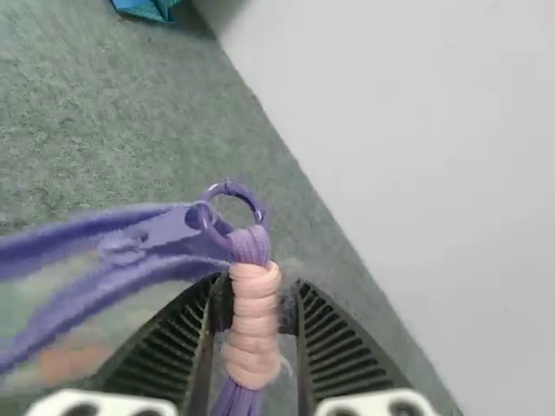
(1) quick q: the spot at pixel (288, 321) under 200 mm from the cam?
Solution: Yes.
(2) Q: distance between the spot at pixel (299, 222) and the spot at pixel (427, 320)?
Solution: 207 mm.
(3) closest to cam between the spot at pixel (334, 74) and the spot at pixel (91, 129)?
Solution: The spot at pixel (91, 129).
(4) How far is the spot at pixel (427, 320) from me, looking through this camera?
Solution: 502 mm.
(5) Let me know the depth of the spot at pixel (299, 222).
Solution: 490 mm.
